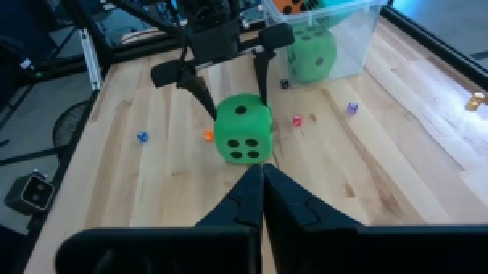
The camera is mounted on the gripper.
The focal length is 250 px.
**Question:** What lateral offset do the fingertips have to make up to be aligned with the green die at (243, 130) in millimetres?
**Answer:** 10 millimeters left

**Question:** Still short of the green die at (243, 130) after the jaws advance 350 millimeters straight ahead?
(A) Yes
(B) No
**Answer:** B

